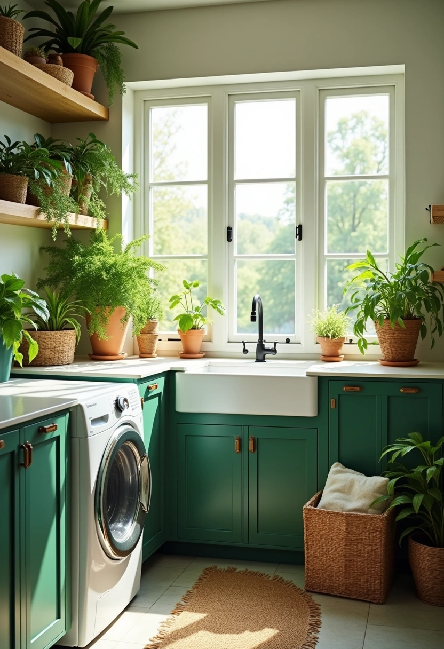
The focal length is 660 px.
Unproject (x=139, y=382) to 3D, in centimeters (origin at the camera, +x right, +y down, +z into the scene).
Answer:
(-37, 26, 290)

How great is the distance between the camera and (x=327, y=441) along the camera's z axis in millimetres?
3057

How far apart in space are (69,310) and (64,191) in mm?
619

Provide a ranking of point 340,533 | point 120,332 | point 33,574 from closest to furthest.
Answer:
point 33,574
point 340,533
point 120,332

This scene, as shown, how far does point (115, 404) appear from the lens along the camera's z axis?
254 cm

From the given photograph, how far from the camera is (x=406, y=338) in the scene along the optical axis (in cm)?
320

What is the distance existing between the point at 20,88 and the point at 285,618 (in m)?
2.61

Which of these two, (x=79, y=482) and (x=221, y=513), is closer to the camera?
(x=79, y=482)

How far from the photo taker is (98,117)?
367cm

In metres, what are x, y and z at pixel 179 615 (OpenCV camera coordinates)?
(-0.17, 1.16, 2.62)

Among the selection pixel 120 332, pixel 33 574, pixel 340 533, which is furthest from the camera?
pixel 120 332

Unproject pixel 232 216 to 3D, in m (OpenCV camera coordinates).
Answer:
(0.06, -0.63, 3.81)

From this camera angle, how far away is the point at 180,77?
3.68m

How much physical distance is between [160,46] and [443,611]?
3.18m

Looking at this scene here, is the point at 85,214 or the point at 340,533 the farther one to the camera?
the point at 85,214

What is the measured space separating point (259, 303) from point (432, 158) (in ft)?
3.80

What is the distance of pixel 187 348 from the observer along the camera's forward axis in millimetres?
3693

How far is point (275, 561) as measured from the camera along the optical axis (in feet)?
10.5

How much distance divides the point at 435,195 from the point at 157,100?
1711 millimetres

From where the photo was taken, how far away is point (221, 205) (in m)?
3.80

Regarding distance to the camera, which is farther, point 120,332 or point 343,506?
point 120,332

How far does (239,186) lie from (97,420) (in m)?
1.92

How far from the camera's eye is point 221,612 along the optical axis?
2.66 metres
